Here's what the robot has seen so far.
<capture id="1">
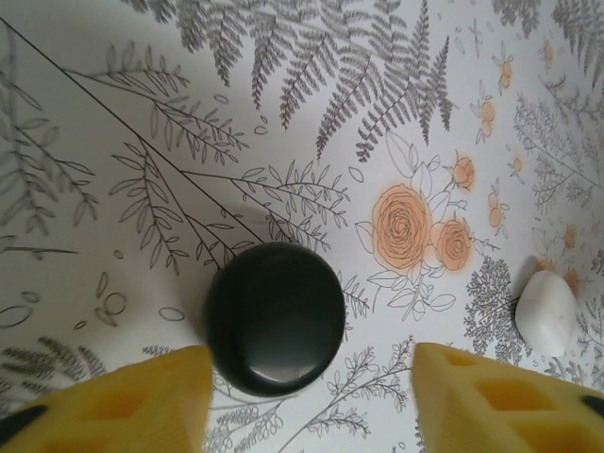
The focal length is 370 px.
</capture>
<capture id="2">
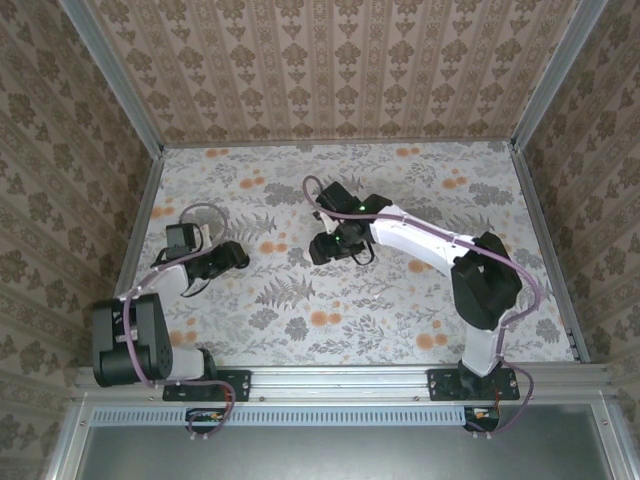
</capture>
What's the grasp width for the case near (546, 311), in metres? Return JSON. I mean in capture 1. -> {"answer_m": 0.038}
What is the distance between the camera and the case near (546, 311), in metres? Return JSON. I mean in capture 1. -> {"answer_m": 0.211}
